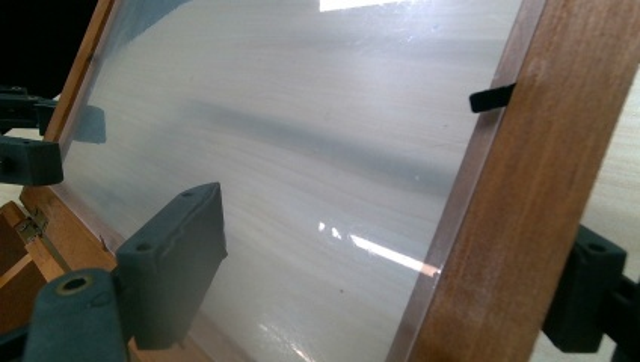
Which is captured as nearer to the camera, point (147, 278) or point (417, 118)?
point (147, 278)

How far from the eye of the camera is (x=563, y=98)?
0.07 meters

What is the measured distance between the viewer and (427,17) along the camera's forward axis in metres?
0.29

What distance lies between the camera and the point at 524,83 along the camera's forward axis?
71 mm

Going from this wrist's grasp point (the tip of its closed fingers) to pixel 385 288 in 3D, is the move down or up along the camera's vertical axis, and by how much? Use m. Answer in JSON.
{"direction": "down", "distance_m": 0.041}

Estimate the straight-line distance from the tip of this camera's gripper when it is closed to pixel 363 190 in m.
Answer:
0.08

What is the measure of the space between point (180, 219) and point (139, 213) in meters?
0.19

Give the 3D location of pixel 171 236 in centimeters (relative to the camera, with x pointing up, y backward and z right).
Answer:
(-1.2, -7.1, -3.2)

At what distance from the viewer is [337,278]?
162 millimetres

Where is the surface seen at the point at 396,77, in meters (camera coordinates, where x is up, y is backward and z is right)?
(0.080, -0.249, 0.059)

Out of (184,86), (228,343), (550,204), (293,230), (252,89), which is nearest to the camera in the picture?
(550,204)

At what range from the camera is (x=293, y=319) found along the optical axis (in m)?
0.15

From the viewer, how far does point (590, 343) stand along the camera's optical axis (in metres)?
0.07

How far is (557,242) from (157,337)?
82 millimetres

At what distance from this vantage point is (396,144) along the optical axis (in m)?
0.21

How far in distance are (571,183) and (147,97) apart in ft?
1.25

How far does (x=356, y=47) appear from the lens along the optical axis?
29.3 centimetres

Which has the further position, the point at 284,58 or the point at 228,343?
the point at 284,58

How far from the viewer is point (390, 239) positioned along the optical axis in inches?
6.59

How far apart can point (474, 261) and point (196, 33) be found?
45.7cm

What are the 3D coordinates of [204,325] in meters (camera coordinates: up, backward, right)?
(-0.073, -0.166, -0.058)

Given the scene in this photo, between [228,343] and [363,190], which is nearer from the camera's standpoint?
[228,343]

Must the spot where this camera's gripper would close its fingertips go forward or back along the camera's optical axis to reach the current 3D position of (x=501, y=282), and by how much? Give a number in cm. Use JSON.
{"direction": "back", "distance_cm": 4.8}

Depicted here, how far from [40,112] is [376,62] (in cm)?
24.1

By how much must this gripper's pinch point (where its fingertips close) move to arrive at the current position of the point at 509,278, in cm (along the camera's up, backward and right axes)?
(-1.1, 4.8, 2.8)

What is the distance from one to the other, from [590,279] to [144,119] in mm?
350

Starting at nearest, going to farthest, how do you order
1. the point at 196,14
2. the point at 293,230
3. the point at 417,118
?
the point at 293,230 → the point at 417,118 → the point at 196,14
